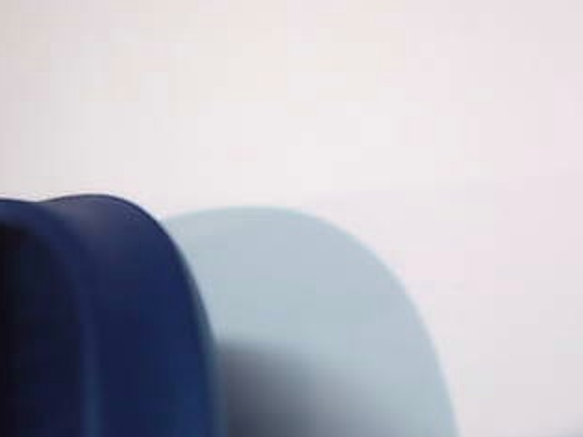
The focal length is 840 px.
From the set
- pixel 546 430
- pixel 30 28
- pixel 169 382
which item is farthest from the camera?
pixel 30 28

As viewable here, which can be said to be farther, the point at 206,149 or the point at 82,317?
the point at 206,149

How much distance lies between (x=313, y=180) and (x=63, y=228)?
6.8 centimetres

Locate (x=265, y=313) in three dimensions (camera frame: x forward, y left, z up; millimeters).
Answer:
(171, 5, -19)

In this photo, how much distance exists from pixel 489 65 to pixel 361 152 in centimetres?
2.9

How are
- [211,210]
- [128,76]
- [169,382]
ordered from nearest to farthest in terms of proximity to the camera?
1. [169,382]
2. [211,210]
3. [128,76]

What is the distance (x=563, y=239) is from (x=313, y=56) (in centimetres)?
7.3

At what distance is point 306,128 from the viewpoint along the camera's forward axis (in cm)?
17.7

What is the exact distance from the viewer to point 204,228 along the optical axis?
0.19 meters

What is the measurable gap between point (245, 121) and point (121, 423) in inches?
4.25

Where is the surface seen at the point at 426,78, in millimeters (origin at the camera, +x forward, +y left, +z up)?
(157, -24, 25)

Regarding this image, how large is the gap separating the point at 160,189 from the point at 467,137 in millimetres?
88

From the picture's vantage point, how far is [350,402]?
0.491 feet

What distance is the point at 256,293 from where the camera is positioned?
0.571ft

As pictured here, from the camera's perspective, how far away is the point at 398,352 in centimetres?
14.5

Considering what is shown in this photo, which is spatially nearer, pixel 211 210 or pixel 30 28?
pixel 211 210

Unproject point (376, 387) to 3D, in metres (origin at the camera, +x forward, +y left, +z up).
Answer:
(0.147, -0.015, -0.030)

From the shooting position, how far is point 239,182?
188 millimetres

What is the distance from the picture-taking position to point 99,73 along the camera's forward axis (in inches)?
9.75

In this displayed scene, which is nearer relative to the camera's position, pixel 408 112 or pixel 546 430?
pixel 546 430

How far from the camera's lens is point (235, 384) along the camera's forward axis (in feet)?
0.56

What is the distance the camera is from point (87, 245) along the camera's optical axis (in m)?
0.11
